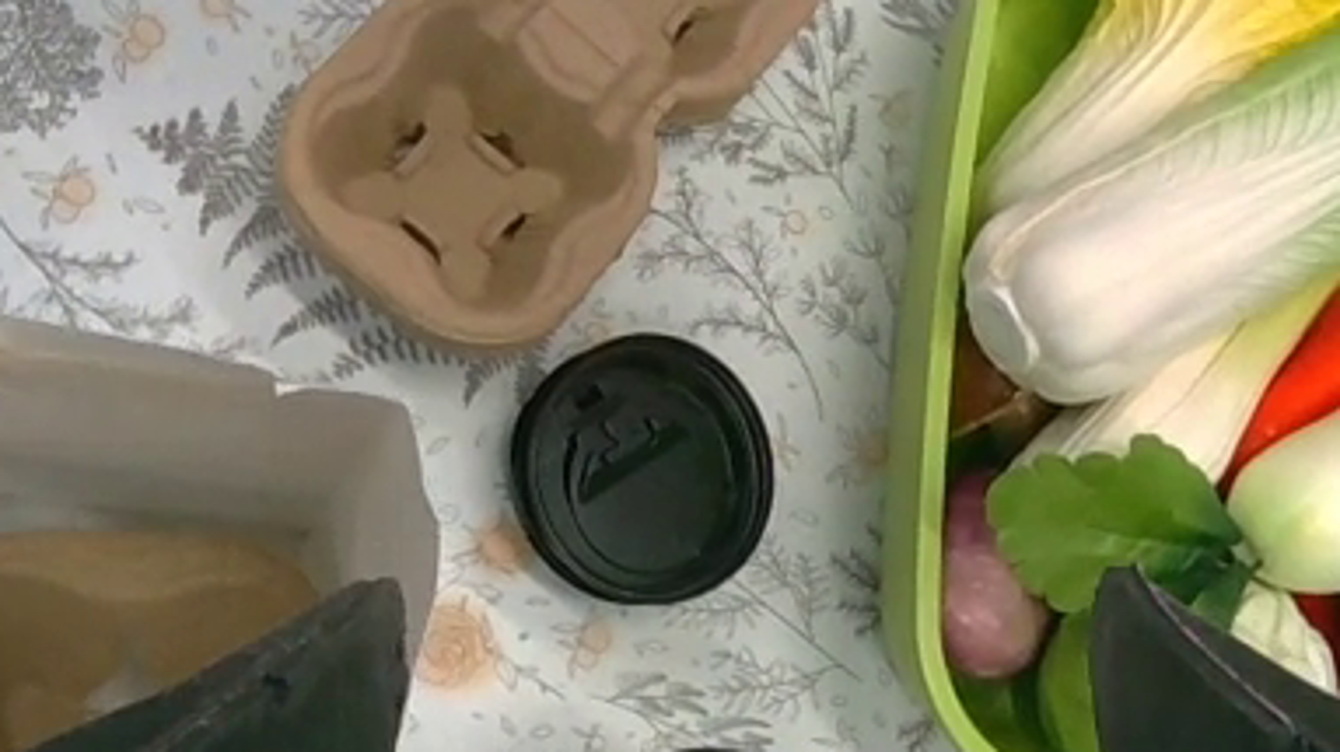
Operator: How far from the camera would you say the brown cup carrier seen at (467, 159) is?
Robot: 47.2 cm
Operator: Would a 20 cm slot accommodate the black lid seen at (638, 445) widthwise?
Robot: yes
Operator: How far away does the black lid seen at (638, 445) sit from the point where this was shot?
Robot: 47.7 cm
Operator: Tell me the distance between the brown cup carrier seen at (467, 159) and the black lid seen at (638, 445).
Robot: 11.5 cm
